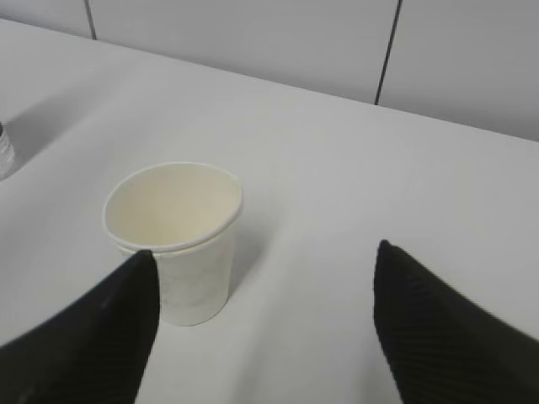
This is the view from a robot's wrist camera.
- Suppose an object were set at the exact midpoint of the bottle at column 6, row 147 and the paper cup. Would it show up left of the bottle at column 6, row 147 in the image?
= no
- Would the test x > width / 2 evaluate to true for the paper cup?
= no
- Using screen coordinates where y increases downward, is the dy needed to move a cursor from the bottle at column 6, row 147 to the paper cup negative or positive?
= positive
